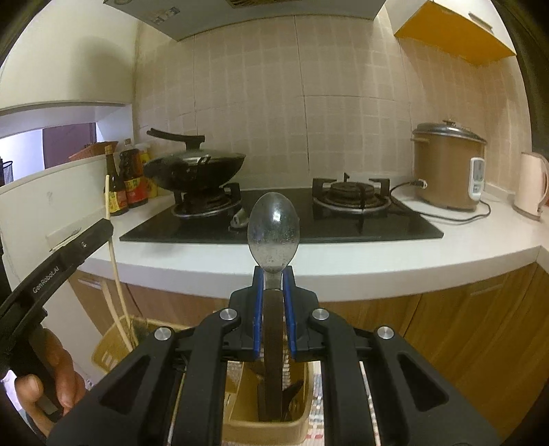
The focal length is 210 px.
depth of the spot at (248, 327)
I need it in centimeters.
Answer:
Somewhere near 7.5 centimeters.
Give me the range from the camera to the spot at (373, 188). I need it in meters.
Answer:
Maybe 0.503 meters.
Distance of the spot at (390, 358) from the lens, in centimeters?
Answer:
Roughly 5.0 centimeters from the viewpoint.
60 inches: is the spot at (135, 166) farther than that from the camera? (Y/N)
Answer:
N
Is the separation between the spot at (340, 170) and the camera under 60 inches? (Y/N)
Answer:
Y
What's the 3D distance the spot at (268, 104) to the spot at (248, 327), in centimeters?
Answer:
Roughly 82.6 centimeters.
